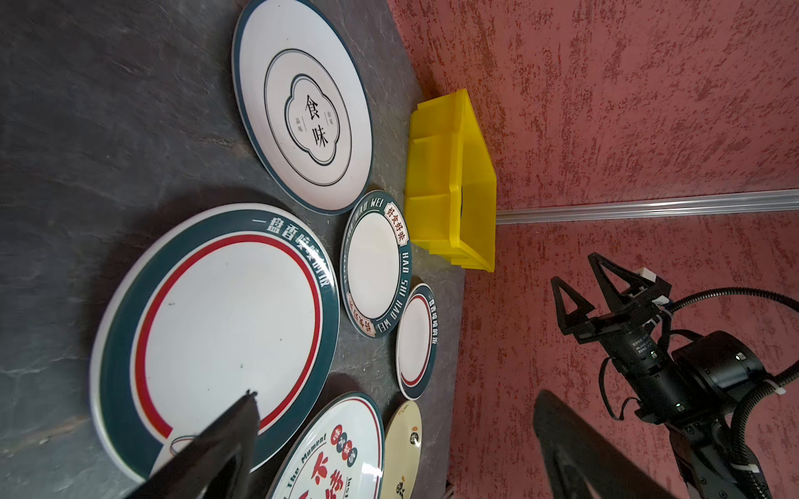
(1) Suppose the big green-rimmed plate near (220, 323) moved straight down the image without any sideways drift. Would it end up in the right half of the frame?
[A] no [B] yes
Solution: A
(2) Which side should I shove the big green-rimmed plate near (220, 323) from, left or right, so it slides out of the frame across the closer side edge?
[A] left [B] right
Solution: B
